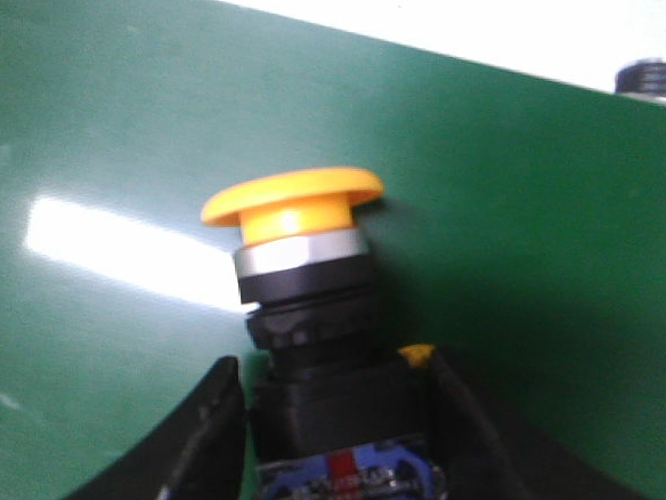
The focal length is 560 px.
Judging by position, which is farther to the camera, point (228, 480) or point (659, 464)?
point (659, 464)

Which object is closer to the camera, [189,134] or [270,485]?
[270,485]

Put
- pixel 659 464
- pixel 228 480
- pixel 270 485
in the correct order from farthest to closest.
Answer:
pixel 659 464 > pixel 270 485 > pixel 228 480

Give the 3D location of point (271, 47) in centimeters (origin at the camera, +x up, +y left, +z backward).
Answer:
(5.1, 1.5, -14.1)

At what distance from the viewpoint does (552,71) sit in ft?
0.695

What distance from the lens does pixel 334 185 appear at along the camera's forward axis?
0.108 m

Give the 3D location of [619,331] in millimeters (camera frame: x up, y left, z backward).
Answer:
(-19, -68, -134)

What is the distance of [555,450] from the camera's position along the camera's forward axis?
0.078 meters

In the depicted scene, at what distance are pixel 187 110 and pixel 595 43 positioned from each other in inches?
6.24

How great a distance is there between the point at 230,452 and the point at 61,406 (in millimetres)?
76

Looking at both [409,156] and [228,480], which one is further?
[409,156]

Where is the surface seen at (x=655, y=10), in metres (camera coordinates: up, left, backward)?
(0.091, -0.122, -0.214)

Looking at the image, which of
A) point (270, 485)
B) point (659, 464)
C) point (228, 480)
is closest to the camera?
point (228, 480)

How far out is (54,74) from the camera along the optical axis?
5.58 inches

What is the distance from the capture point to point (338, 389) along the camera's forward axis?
0.325ft

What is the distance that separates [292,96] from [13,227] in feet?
0.249

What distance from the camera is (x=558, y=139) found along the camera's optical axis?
0.138m

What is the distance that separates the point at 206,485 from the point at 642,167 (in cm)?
12.3

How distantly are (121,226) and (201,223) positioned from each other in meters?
0.020

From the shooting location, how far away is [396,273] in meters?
0.136

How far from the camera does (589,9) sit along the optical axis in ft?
0.699

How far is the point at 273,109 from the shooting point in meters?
0.140

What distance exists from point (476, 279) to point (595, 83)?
0.120 m
